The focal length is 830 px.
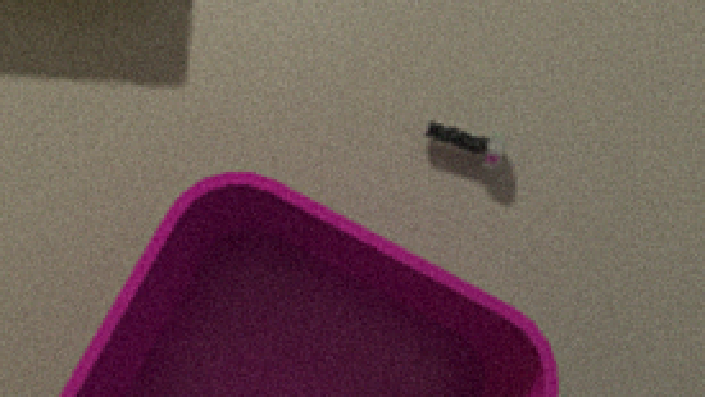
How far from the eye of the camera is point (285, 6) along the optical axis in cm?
25.0

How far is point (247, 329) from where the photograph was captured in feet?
0.74

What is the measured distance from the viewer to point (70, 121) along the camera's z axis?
0.780 ft

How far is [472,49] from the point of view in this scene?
0.826 ft

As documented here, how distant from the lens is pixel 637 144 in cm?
24.9

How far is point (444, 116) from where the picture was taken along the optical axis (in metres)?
0.25

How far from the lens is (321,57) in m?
0.25
